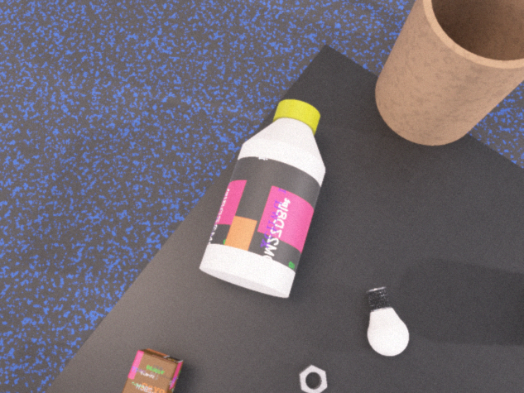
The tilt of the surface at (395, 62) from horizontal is 90°.
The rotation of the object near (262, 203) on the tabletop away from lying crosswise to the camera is 73°.
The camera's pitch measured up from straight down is 16°.
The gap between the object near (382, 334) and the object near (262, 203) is 50 mm.
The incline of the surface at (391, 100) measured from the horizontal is 90°.
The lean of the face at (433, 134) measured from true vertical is 0°.
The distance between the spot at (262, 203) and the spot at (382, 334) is 111 mm.
